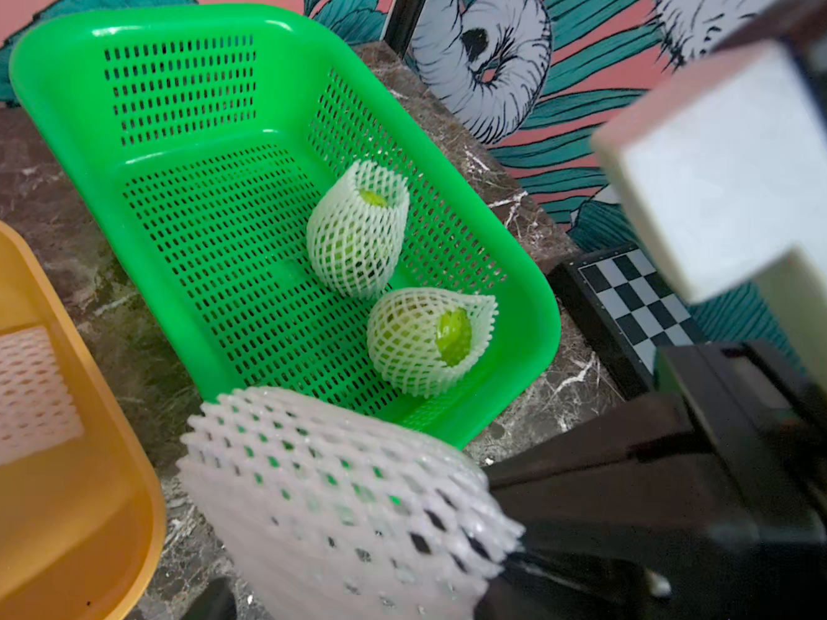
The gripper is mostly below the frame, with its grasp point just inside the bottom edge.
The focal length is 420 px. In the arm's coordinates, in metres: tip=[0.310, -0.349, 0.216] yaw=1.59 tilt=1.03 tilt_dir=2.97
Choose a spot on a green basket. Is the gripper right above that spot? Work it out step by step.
Green basket: at (180, 89)
Where the gripper would land: (256, 613)
Error right in the picture: about -0.112 m
Error up in the picture: about 0.362 m
Picture right, in the arm's axes = (cos(yaw), sin(yaw)) = (cos(1.59), sin(1.59)) = (-0.019, 1.000)
Picture up, in the arm's axes = (-sin(yaw), cos(yaw)) = (-1.000, -0.019)
Move = error right * picture right + error up * picture up = -0.112 * (-0.019, 1.000) + 0.362 * (-1.000, -0.019) = (-0.360, -0.119) m
Target = tip + move = (0.310, -0.349) + (-0.360, -0.119) = (-0.050, -0.468) m
Length of the move = sqrt((-0.360)^2 + (-0.119)^2) = 0.379 m
Lined up (within 0.02 m)? 0.379 >= 0.02, so no
